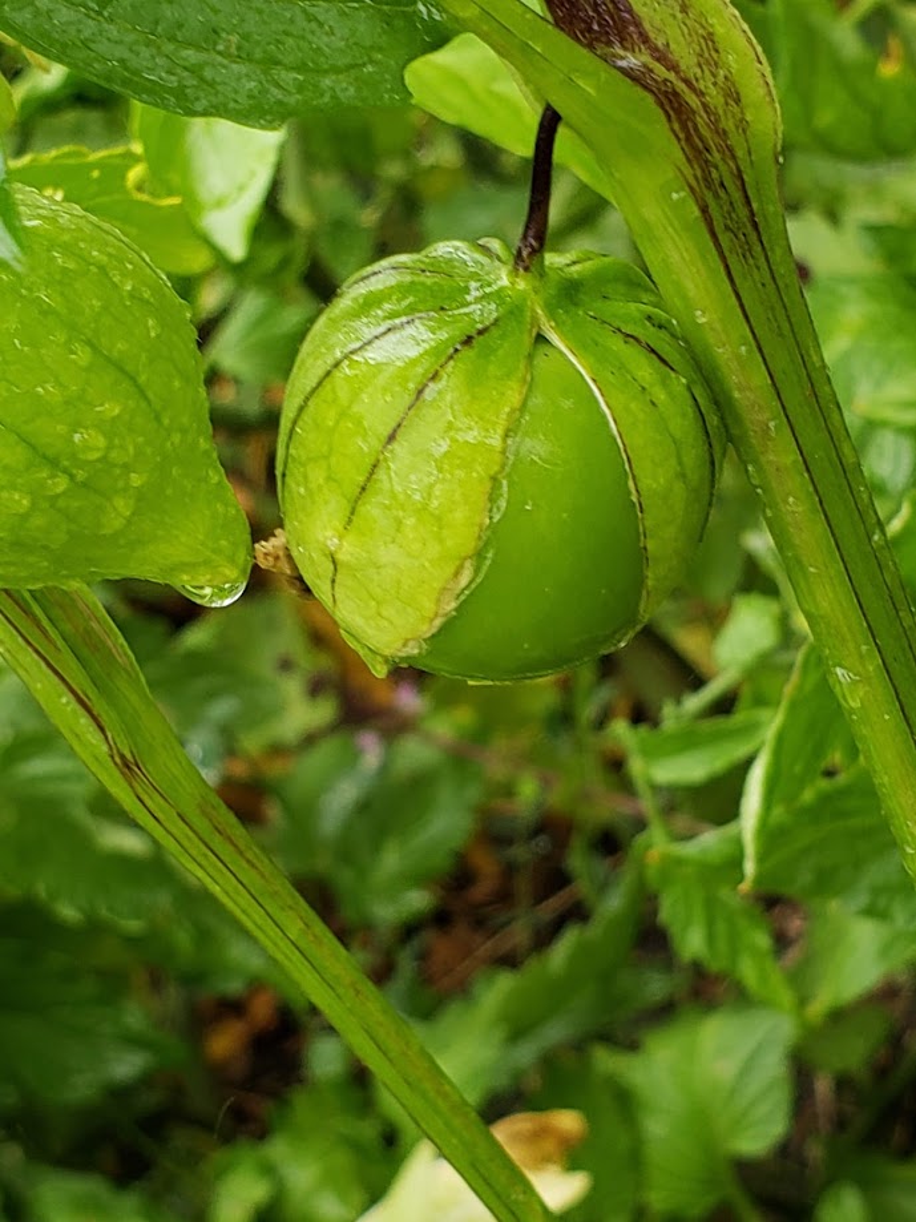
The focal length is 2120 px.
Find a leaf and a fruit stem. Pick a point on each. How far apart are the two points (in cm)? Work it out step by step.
Leaf: pixel (548, 997), depth: about 41.3 cm
Fruit stem: pixel (539, 192), depth: about 18.7 cm
Difference across the image: about 11.3 cm
Depth difference = 41.3 - 18.7 = 22.6 cm
Straight-line distance = sqrt(difference across the image^2 + depth difference^2) = sqrt(11.3^2 + 22.6^2) = 25.3 cm
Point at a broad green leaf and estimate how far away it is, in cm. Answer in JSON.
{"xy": [376, 822], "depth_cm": 46.4}
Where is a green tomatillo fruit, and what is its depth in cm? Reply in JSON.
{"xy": [493, 460], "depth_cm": 18.7}
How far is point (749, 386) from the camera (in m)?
0.178
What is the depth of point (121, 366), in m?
0.181
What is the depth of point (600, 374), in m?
0.187
